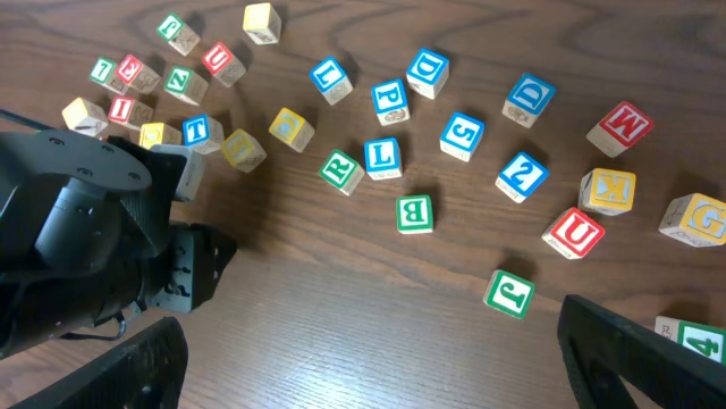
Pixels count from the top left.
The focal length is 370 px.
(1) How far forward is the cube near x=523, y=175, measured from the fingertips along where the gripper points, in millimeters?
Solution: Approximately 218 mm.
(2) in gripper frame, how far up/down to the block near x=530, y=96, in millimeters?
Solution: Shift 23 mm up.
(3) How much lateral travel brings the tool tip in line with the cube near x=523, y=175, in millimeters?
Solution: 136 mm right or so.
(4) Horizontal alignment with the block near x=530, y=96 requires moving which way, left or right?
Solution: Going by the photo, right.
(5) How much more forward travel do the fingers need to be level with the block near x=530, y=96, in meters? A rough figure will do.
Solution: Something like 0.26 m.
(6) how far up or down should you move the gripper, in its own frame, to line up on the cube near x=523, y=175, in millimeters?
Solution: The gripper should go 36 mm down.
